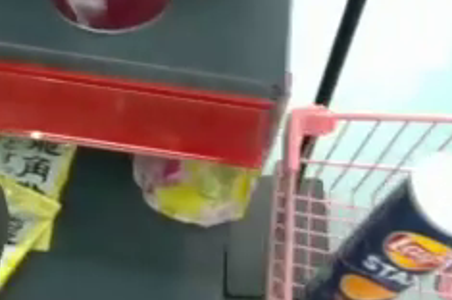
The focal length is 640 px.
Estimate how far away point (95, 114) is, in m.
0.33
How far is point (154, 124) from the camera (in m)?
0.33
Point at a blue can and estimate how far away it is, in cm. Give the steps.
Position in the image: (433, 212)
Edges: (367, 215), (428, 272)
Apparent size = √((428 − 367)² + (272 − 215)²) = 83 px
Physical size ≈ 6.2 cm
Depth = focal length × physical size / apparent size = 640 × 6.2 / 83 = 47.8 cm
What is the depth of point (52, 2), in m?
0.34
